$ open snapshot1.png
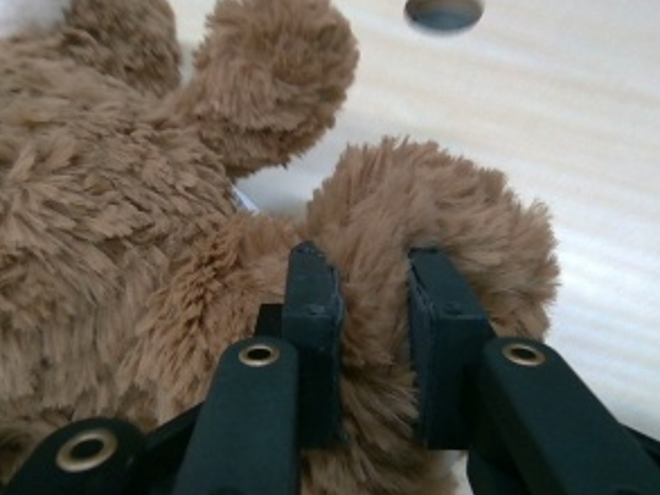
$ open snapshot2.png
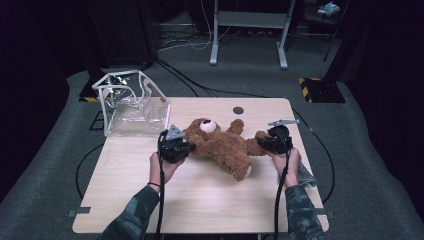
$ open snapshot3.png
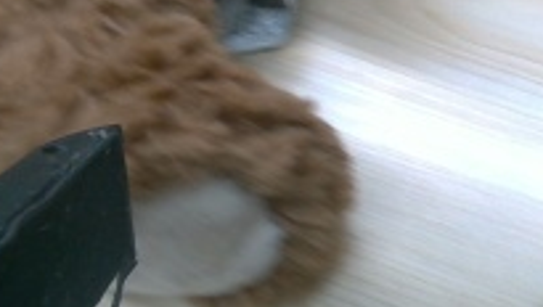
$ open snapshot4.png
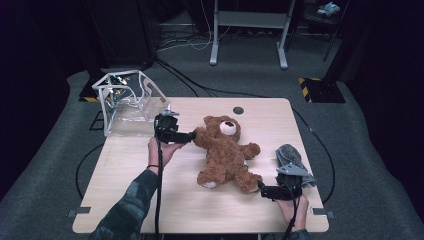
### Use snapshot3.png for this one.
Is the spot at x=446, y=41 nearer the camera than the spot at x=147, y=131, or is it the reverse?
spot at x=147, y=131

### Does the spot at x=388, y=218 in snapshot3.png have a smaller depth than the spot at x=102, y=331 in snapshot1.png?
no

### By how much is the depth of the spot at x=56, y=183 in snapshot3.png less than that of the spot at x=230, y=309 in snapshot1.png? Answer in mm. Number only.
34

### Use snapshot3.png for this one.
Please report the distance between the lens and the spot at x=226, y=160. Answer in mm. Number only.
126

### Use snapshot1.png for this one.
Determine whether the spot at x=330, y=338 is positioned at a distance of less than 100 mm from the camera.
yes

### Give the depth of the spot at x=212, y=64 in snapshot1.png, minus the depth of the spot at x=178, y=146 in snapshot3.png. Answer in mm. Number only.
50

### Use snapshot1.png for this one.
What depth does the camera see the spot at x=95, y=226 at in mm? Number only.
118

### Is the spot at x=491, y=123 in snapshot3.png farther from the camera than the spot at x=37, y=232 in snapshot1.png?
yes

